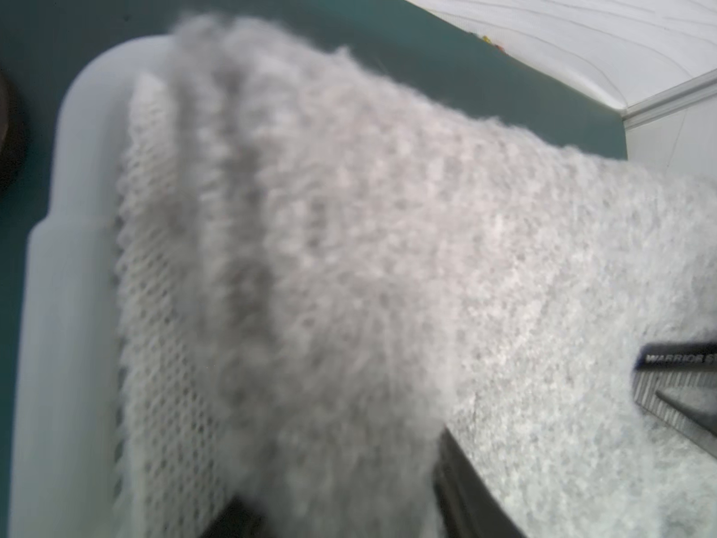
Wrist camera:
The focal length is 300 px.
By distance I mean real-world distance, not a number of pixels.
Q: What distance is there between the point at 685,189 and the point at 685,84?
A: 52.3 centimetres
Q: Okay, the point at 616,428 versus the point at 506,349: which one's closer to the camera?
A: the point at 506,349
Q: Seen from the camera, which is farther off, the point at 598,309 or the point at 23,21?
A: the point at 23,21
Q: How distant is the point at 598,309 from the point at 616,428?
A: 5.8 centimetres
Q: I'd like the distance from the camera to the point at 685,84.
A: 45.1 centimetres
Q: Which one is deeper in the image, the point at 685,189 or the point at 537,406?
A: the point at 685,189
